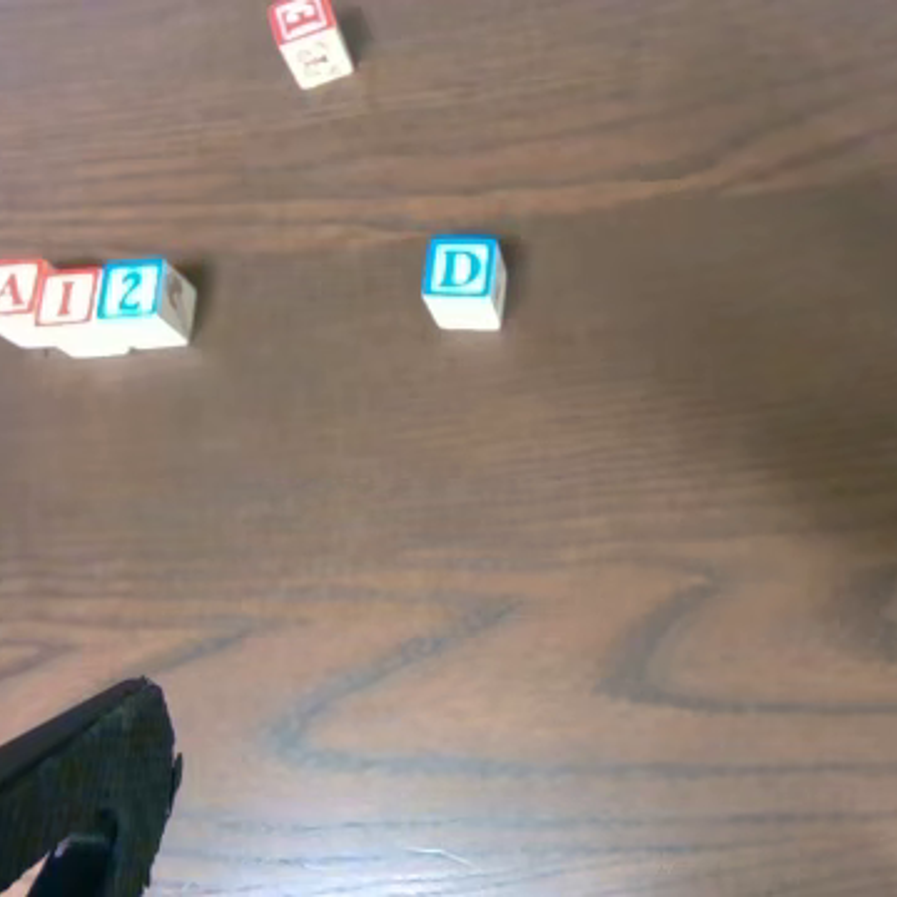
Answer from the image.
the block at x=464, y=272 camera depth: 13.7 in
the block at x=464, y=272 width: 1.4 in
